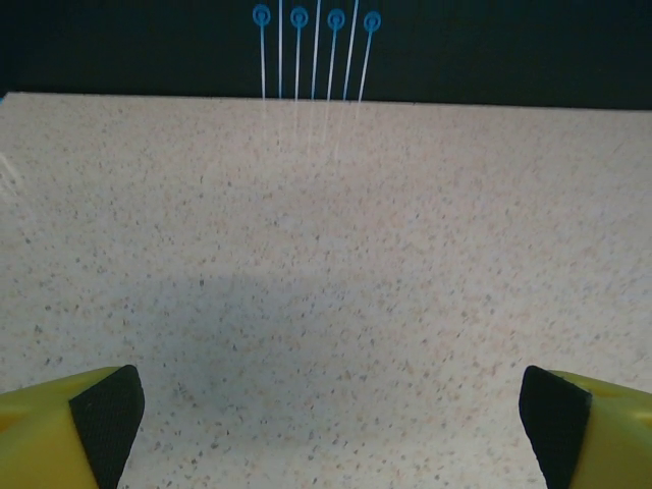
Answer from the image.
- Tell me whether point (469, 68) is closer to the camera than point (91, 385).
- No.
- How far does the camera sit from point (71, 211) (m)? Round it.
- Approximately 0.32m.
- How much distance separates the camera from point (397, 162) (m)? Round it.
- Approximately 0.39m.
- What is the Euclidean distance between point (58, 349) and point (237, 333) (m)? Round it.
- Approximately 0.11m.
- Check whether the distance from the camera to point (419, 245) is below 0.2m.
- No.
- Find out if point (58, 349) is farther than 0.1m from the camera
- Yes.
